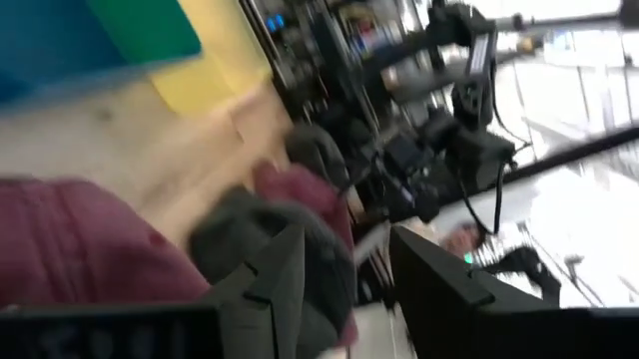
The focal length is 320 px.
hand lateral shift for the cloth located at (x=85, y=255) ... Left 10.3 centimeters.
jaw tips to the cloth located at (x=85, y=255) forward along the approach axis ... 1.1 centimeters.
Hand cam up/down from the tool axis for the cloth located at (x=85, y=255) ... Down.
